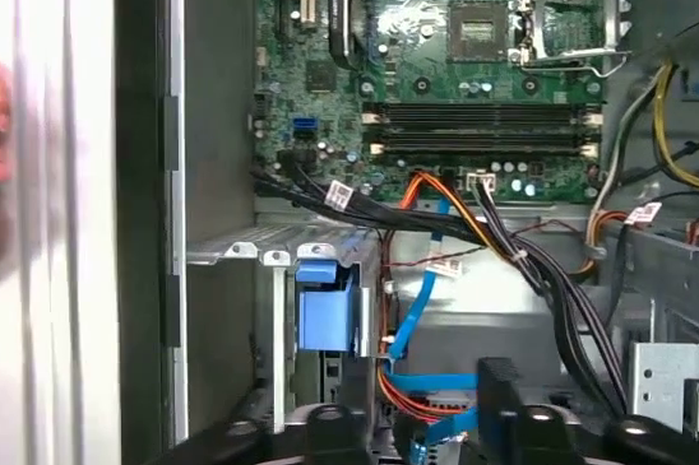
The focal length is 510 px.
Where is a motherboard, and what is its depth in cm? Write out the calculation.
Position in the image: (435, 4)
Opposite edges: (258, 38), (607, 38)
Apparent size = 607 - 258 = 349 px
True size: about 24.2 cm
Distance = focal length * true size / apparent size = 510 * 24.2 / 349 = 35.4 cm
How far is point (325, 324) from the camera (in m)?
0.224
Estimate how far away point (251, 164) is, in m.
0.350
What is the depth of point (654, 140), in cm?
32.6
